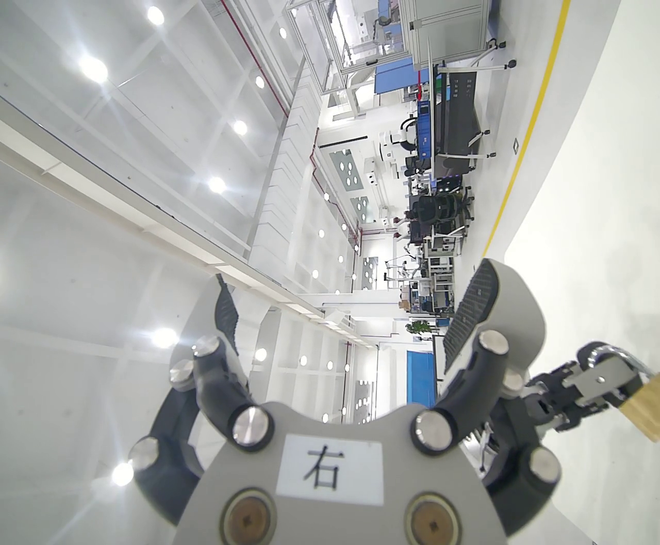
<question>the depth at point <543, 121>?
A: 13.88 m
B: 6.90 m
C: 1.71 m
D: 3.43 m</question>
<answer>C: 1.71 m</answer>
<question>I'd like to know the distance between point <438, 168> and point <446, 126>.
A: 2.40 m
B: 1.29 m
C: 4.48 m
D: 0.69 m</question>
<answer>B: 1.29 m</answer>
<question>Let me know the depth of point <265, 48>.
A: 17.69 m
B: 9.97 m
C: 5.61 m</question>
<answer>C: 5.61 m</answer>
